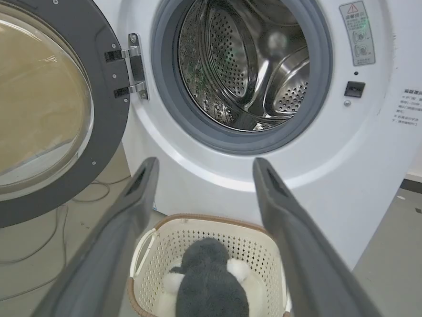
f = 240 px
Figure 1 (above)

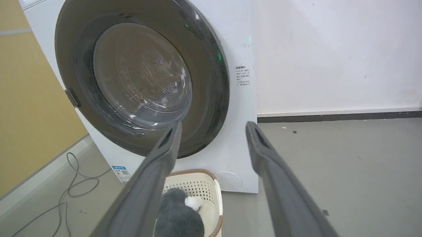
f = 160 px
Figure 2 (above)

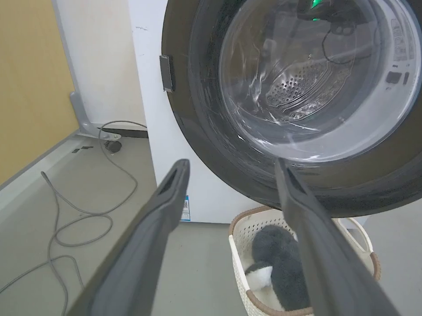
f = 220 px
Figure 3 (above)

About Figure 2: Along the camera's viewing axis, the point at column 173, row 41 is 35.8 centimeters out.
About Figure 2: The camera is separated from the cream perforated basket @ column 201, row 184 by 58.8 centimeters.
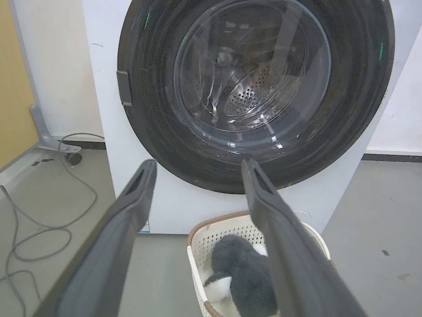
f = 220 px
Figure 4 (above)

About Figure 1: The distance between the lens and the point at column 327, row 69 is 34.0 centimeters.
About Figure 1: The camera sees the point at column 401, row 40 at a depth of 27.1 centimeters.
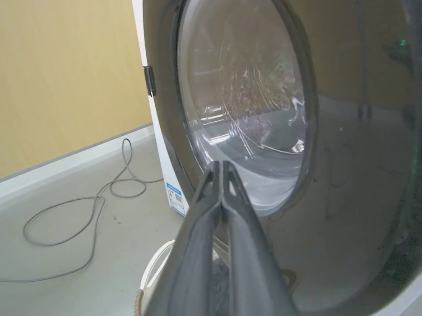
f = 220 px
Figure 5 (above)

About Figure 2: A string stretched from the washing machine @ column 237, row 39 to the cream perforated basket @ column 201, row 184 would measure 49.0 centimeters.
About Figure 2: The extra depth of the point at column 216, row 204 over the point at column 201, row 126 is 8.3 centimeters.
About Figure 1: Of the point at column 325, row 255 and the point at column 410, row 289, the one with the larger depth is the point at column 410, row 289.
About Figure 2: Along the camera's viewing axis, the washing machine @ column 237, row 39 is 34.1 centimeters out.
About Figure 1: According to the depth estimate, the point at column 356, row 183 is 39.1 centimeters from the camera.
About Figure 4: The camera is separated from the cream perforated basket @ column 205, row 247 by 57.7 centimeters.
